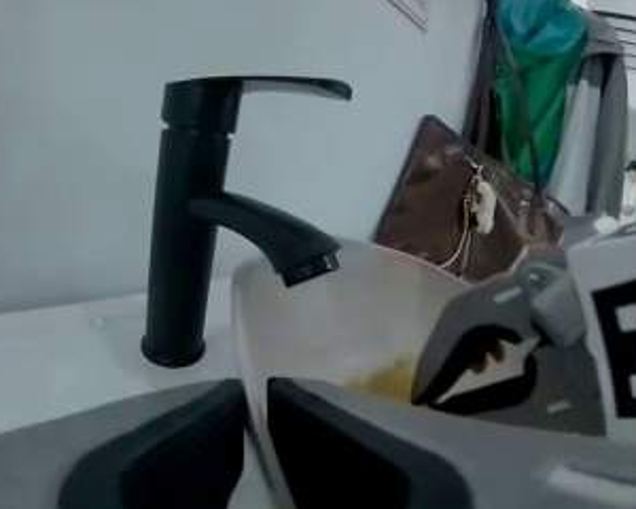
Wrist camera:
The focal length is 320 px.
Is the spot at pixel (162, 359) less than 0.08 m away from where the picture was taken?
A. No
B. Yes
A. No
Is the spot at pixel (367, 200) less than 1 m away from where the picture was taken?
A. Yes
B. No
A. Yes
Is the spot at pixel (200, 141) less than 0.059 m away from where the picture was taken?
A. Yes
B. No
B. No
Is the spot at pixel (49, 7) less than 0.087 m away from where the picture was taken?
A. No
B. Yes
A. No
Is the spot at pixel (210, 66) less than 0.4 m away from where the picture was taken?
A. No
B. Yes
B. Yes
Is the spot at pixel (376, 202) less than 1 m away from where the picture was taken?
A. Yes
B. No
A. Yes
